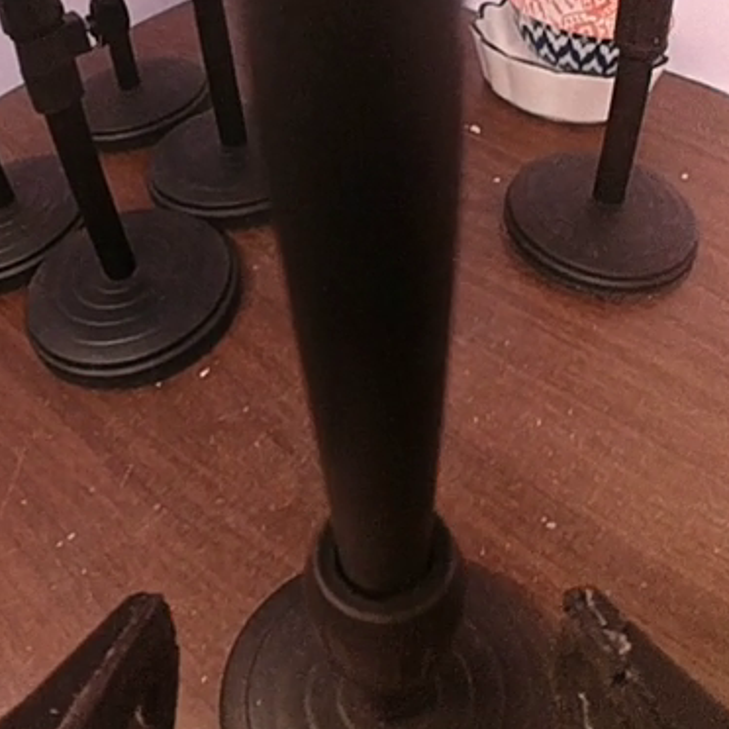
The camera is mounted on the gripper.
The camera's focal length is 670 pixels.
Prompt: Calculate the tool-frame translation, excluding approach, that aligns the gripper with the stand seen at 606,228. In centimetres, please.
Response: The in-plane displacement from the gripper axis to the stand seen at 606,228 amounts to 12.6 cm to the right and 2.1 cm down.

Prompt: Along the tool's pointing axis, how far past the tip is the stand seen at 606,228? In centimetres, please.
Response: Roughly 24.1 cm.

